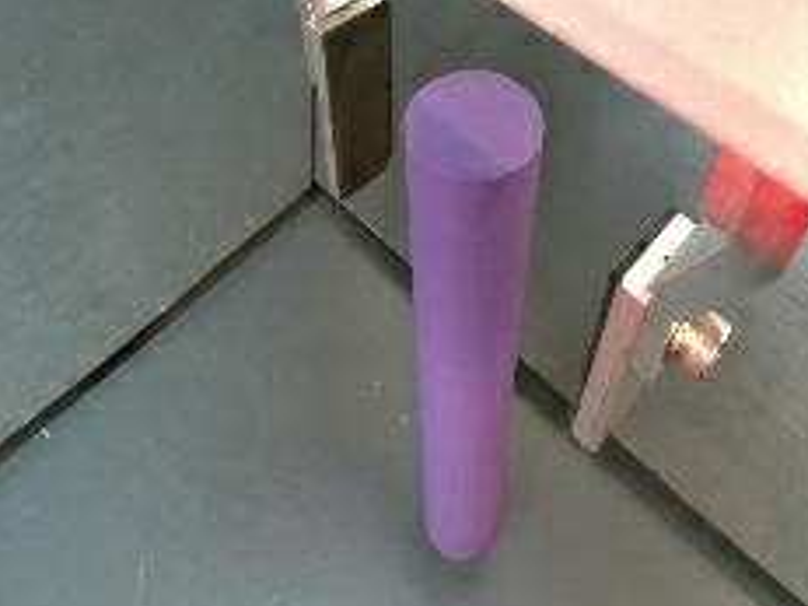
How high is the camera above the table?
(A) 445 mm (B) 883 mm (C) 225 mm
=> (C) 225 mm
